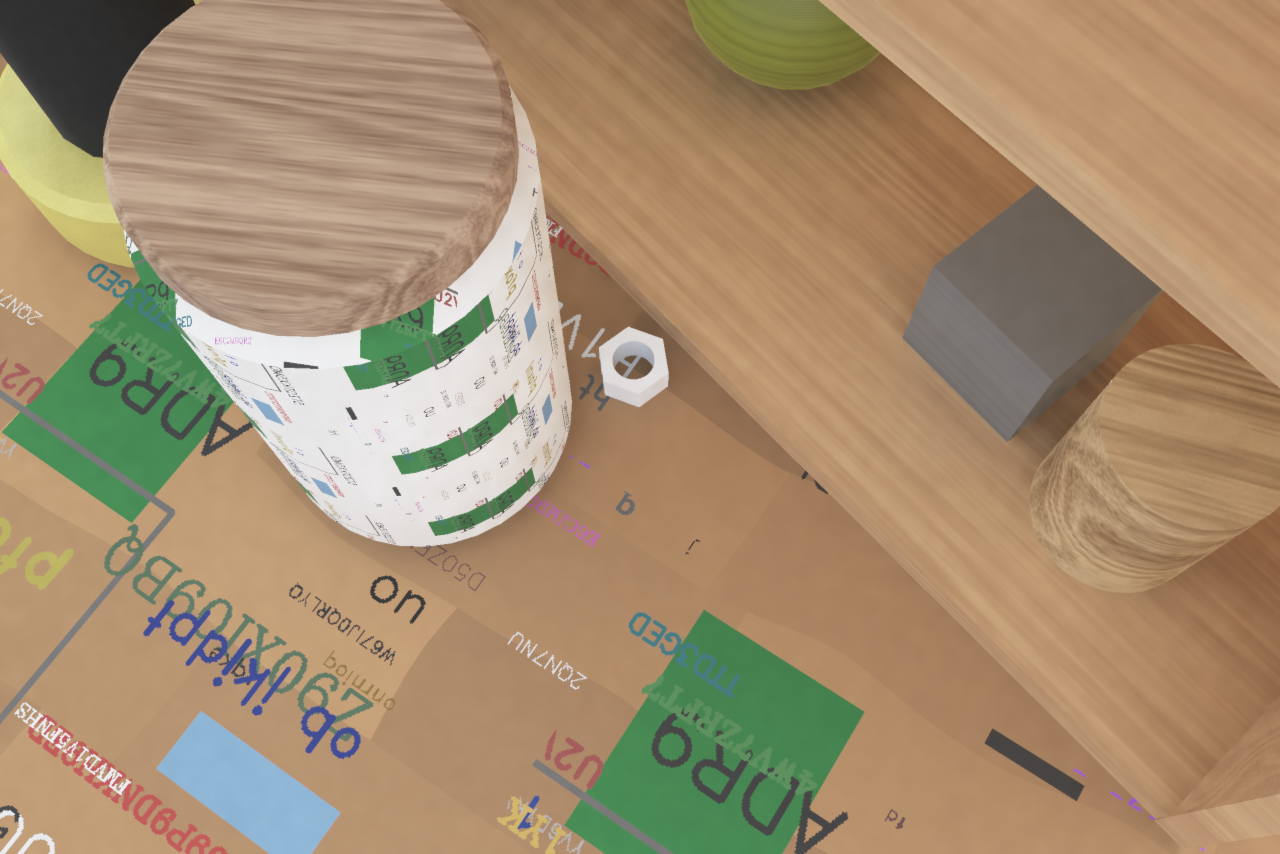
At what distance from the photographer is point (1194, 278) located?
0.180 meters

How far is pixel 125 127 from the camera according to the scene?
0.234 metres

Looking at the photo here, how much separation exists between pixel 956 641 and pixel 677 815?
0.298 ft

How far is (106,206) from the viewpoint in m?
0.358

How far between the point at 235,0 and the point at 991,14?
0.479 ft

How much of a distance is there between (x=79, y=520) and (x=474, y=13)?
20.5 cm

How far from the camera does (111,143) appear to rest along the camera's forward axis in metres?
0.233

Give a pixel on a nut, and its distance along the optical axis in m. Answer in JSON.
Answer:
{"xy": [632, 347], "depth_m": 0.372}

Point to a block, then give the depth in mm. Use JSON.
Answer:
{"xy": [1026, 311], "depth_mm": 324}

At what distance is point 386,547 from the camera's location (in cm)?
35.6

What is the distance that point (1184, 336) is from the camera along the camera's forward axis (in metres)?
0.369

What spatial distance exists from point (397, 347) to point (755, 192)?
181 mm

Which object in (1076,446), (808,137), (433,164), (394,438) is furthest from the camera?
(808,137)

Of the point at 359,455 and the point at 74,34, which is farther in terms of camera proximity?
the point at 74,34

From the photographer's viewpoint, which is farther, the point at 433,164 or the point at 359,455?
the point at 359,455

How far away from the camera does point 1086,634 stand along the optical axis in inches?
13.22

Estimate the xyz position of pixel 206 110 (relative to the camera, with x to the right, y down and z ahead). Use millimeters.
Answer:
(-83, -60, 236)

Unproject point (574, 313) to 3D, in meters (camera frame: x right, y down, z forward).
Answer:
(-0.020, -0.035, 0.383)

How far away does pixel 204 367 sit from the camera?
0.377 meters
